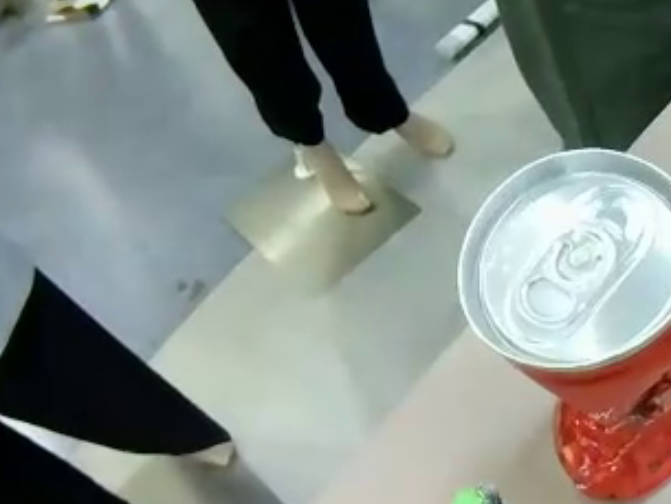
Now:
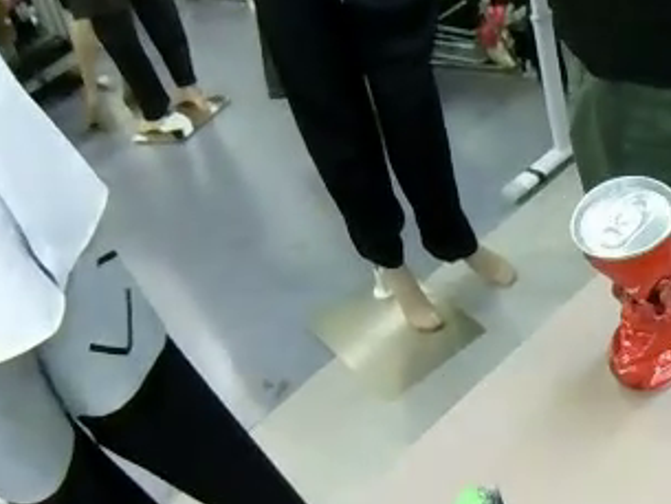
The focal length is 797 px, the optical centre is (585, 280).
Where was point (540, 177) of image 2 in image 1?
[478, 29]
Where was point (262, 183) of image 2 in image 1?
[178, 54]
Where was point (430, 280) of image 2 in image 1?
[356, 155]
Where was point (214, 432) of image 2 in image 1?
[106, 375]
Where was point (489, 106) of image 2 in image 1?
out of view
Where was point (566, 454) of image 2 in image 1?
out of view
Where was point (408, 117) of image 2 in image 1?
out of view
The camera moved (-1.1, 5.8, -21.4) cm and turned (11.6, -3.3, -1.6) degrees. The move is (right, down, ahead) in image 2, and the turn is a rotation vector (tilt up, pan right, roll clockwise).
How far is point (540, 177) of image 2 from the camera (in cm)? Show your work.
Match in image 1: (478, 29)
Lens distortion: too large to triangulate
Depth: about 225.5 cm
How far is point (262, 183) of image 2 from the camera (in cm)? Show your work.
Match in image 1: (178, 54)
Lens distortion: too large to triangulate
Depth: about 254.0 cm
